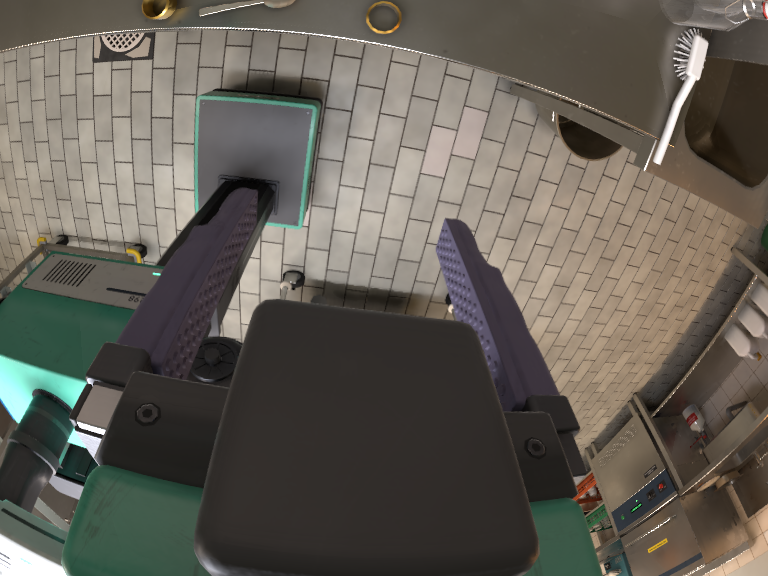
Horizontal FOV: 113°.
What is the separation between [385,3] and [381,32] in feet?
0.127

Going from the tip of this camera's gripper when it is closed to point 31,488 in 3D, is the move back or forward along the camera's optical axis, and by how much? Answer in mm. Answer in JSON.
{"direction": "forward", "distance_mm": 68}

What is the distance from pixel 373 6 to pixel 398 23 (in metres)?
0.038

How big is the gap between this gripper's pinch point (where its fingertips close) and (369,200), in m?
1.390

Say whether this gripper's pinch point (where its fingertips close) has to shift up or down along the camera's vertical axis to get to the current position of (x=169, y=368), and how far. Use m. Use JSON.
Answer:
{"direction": "down", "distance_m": 0.048}

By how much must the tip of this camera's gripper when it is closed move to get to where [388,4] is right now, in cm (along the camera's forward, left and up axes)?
(22.2, -2.0, 31.8)

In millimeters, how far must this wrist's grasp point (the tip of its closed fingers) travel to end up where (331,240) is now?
1475

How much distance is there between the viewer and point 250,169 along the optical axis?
1171mm

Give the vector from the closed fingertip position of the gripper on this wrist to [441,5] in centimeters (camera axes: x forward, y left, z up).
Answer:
(24.0, -8.9, 33.6)

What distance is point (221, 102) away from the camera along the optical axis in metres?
1.033

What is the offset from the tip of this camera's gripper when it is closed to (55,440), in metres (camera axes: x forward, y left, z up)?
(0.117, 0.331, -0.190)

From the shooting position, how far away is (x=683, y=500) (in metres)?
1.724

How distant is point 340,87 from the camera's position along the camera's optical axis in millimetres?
1250

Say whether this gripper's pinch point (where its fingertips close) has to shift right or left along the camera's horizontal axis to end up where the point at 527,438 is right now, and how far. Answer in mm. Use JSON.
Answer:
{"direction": "right", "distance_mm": 41}

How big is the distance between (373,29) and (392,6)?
0.039m

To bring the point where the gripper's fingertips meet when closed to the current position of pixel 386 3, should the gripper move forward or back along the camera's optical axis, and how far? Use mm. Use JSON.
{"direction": "forward", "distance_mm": 217}

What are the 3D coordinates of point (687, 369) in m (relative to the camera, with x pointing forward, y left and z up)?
(2.373, -2.409, -0.647)

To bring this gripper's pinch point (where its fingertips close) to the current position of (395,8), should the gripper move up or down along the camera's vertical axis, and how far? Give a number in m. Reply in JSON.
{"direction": "up", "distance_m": 0.312}

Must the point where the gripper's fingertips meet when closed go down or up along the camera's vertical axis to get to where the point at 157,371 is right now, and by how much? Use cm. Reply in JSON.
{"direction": "down", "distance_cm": 4.8}

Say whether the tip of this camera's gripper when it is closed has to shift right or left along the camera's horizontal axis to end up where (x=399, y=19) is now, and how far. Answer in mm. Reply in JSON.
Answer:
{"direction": "right", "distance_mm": 34}
